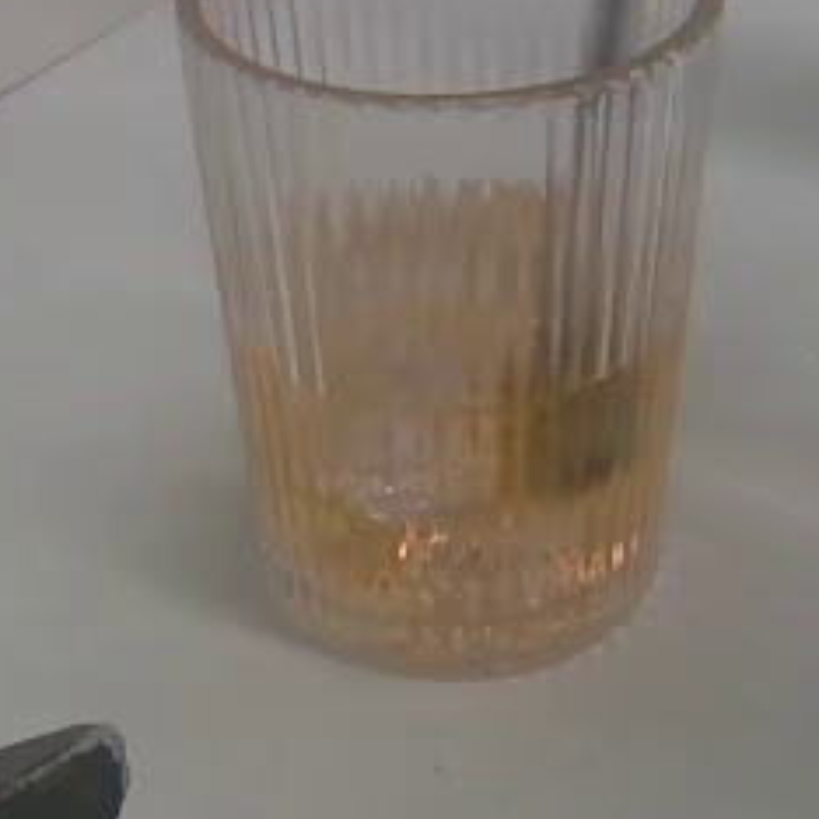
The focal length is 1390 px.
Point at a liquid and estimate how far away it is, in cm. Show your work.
Position in the image: (456, 453)
Endpoints: (246, 430), (666, 430)
Apparent size = 666 − 246 = 420 px
True size ≈ 6.3 cm
Depth = focal length × true size / apparent size = 1390 × 6.3 / 420 = 20.9 cm
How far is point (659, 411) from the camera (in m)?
0.207
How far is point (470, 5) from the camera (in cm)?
20.1
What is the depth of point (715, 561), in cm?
22.2
